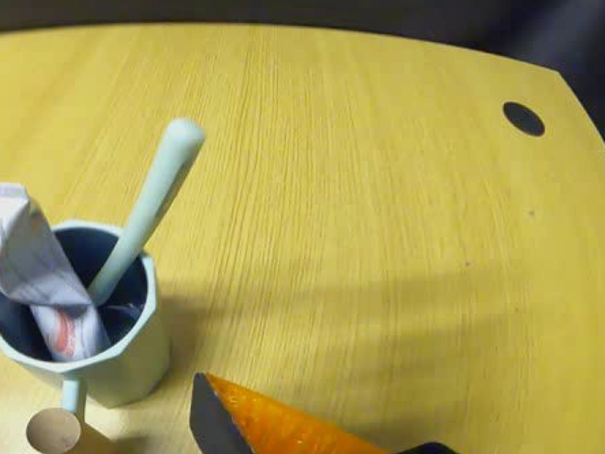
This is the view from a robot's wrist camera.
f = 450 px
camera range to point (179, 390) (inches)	9
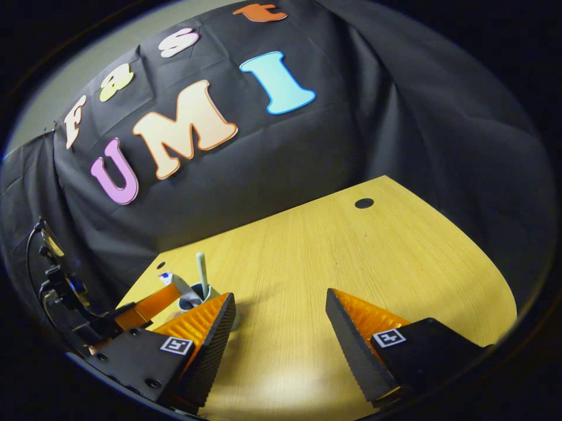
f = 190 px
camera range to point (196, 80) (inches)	19
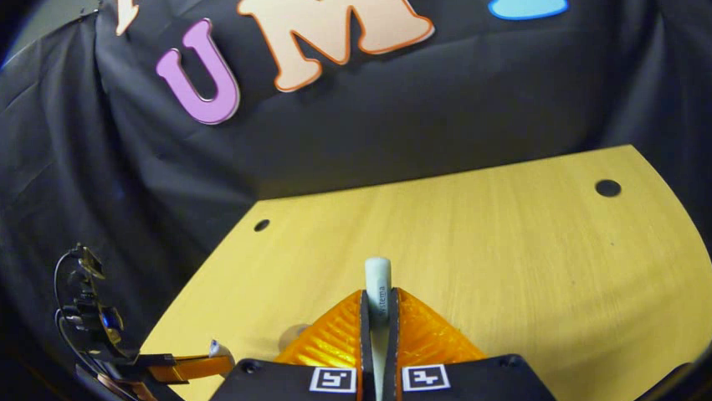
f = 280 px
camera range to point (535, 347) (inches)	8
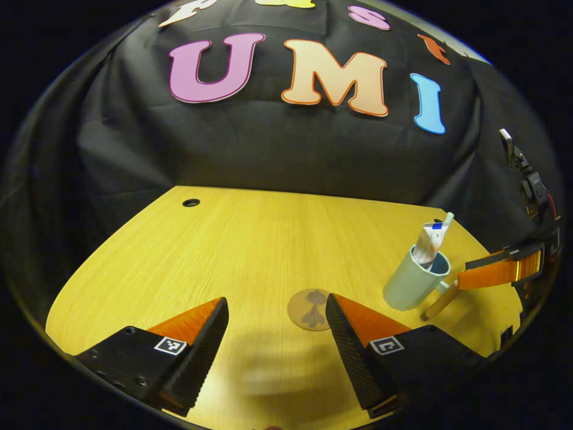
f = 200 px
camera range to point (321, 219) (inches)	20
